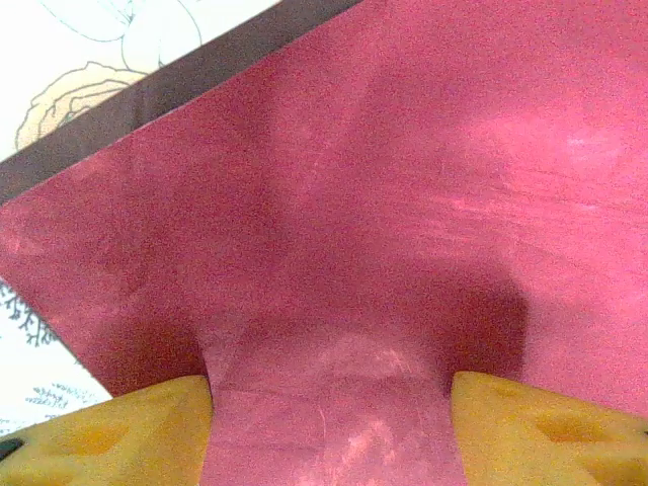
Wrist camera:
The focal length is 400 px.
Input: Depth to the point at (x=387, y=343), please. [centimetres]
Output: 9
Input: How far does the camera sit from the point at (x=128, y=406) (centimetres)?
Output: 7
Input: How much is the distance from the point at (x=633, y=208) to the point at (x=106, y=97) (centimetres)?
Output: 12
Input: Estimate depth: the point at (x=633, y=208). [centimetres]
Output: 9
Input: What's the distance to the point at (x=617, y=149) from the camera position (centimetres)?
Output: 9
